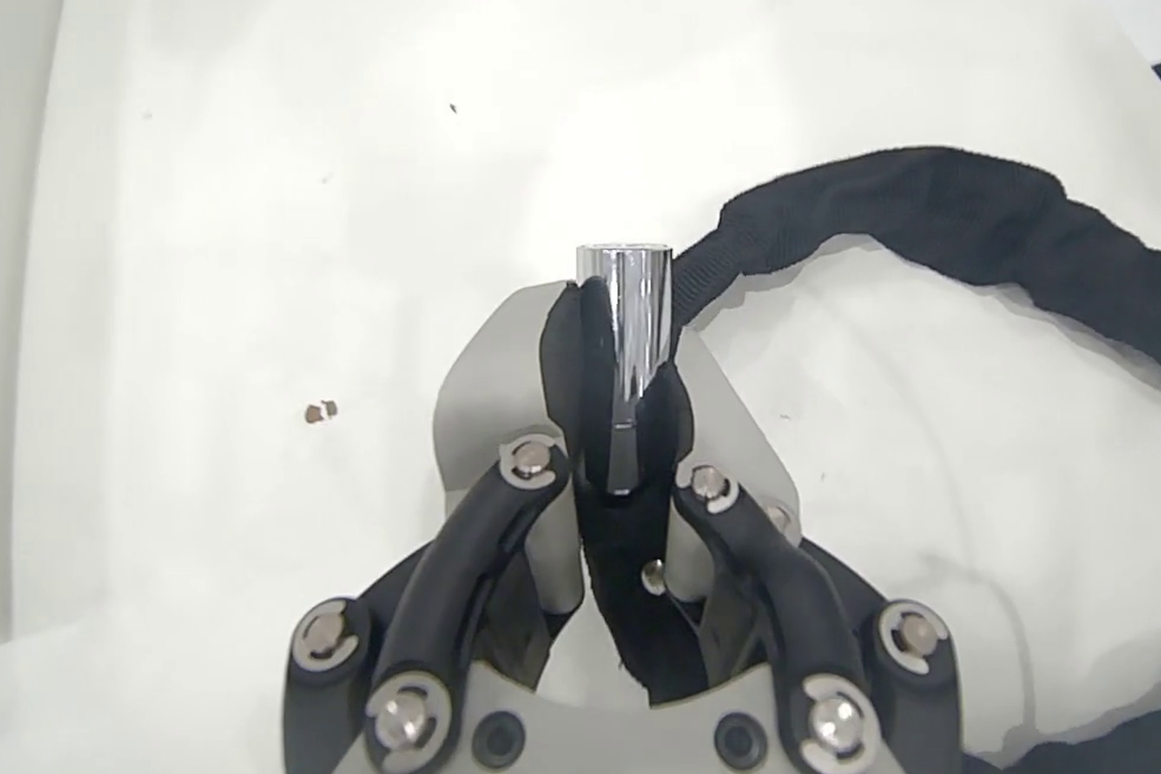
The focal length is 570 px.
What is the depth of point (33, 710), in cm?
13.6
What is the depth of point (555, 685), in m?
0.134
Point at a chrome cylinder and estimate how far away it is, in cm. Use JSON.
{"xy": [627, 283], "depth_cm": 10.7}
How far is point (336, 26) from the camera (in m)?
0.200
